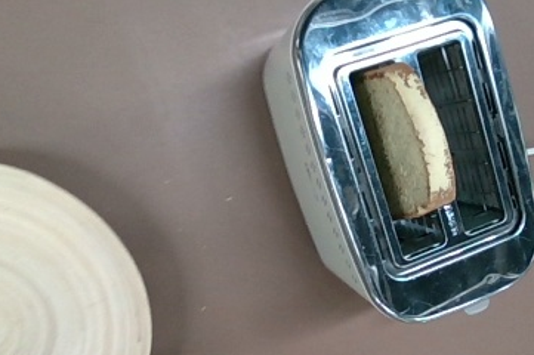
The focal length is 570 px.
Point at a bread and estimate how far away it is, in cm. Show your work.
Position in the image: (398, 113)
Endpoints: (386, 66), (429, 212)
Size in pixels = √((429 − 386)² + (212 − 66)²) = 152 px
Real size ≈ 10.1 cm
Distance from the camera = focal length × real size / size in pixels = 570 × 10.1 / 152 = 37.9 cm
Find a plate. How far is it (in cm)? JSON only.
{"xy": [14, 309], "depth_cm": 48.9}
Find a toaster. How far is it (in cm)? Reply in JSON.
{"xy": [438, 264], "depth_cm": 42.5}
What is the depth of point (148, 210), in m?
0.535
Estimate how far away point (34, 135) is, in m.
0.501
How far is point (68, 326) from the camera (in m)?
0.499
